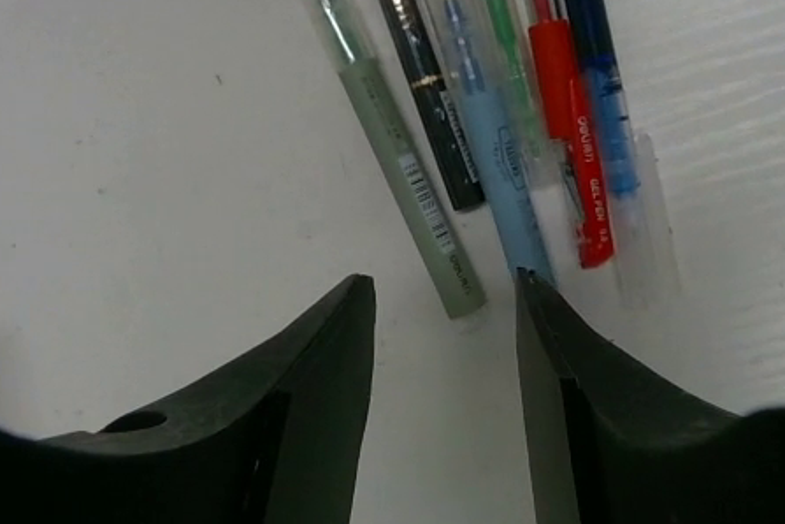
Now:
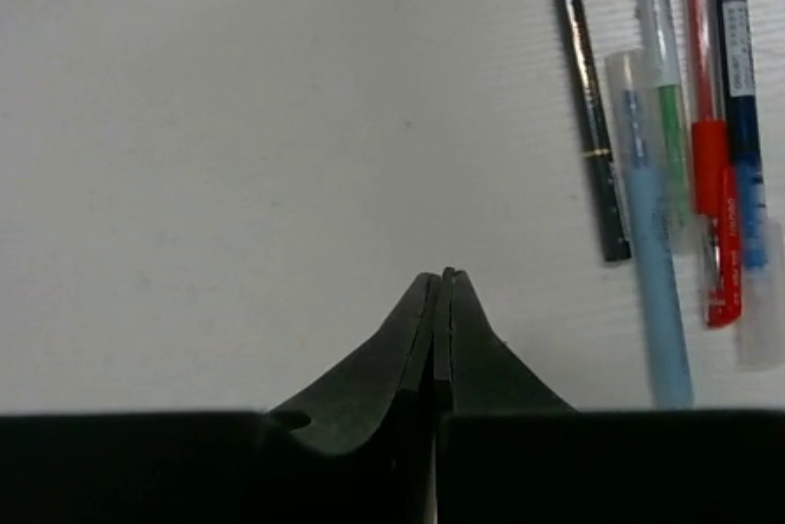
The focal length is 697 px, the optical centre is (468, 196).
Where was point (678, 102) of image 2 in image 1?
[510, 3]
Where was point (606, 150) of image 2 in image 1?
[434, 76]
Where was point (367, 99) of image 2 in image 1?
[167, 55]
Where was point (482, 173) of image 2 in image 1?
[306, 123]
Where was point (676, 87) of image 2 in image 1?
out of view
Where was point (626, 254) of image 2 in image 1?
[477, 196]
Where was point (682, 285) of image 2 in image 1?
[548, 223]
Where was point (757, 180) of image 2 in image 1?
[614, 87]
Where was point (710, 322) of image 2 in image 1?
[583, 263]
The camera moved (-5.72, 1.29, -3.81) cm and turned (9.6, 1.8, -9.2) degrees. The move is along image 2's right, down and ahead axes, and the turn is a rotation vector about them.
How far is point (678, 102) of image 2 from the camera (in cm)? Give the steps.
In image 1: (510, 3)
Lens distortion: small
Corrected for the turn = (510, 3) rotated by (-9.6, -1.8, 9.2) degrees = (507, 131)
Parallax in x = 507 - 678 = -171 px
Pixels from centre = 507 - 468 = 39 px
Depth = (focal length * move right - pixels from centre * move ahead) / parallax = (697 * (-5.72) - 39 * (-3.81)) / (-171) = (-3986.84 - (-148.59)) / (-171) = -3838.25 / (-171) = 22.4 cm
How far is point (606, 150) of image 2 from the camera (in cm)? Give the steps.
In image 1: (434, 76)
Lens distortion: small
Corrected for the turn = (434, 76) rotated by (-9.6, -1.8, 9.2) degrees = (423, 188)
Parallax in x = 423 - 606 = -183 px
Pixels from centre = 423 - 468 = -45 px
Depth = (focal length * move right - pixels from centre * move ahead) / parallax = (697 * (-5.72) - (-45) * (-3.81)) / (-183) = (-3986.84 - 171.45) / (-183) = -4158.29 / (-183) = 22.7 cm
